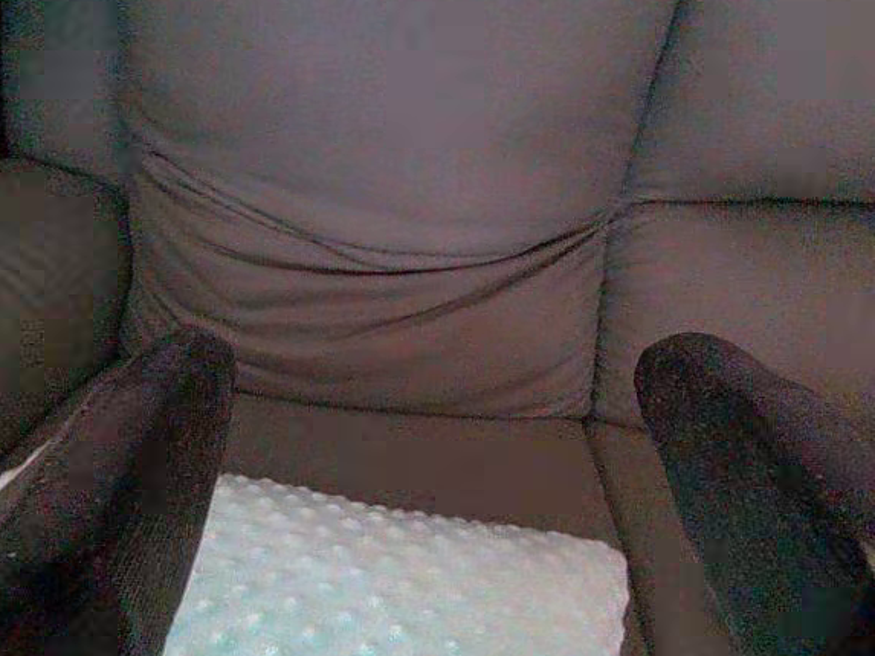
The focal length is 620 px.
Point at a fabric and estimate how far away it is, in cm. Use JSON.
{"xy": [380, 142], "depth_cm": 54.3}
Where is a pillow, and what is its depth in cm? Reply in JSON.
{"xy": [58, 589], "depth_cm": 5.3}
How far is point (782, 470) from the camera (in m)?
0.07
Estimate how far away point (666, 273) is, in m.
0.61
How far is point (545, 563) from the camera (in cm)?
37.8
